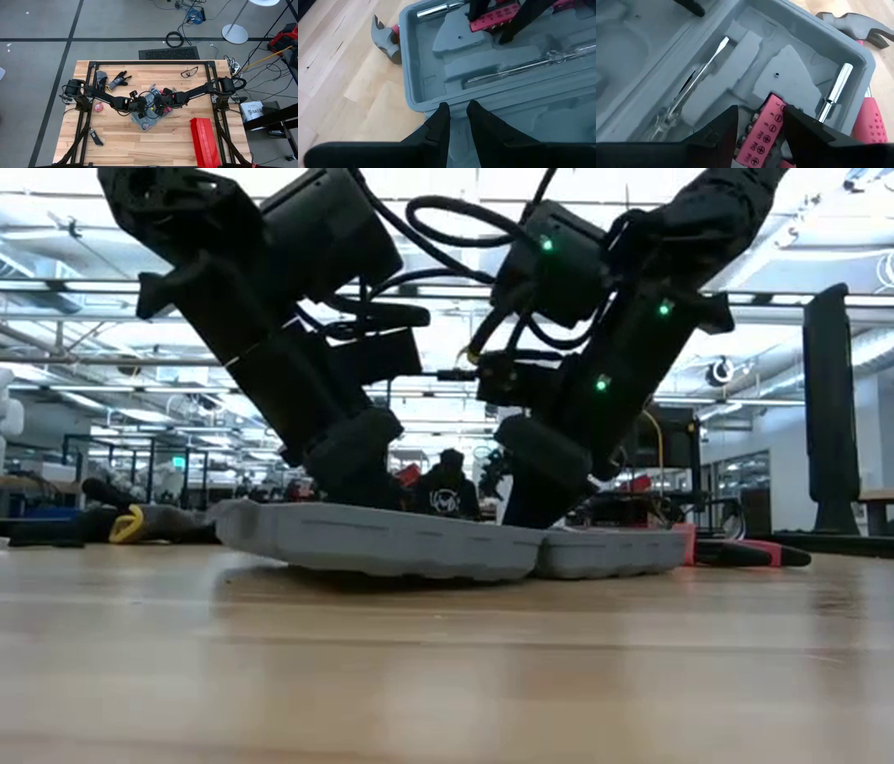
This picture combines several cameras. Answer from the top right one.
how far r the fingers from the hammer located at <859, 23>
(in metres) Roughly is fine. 0.12 metres
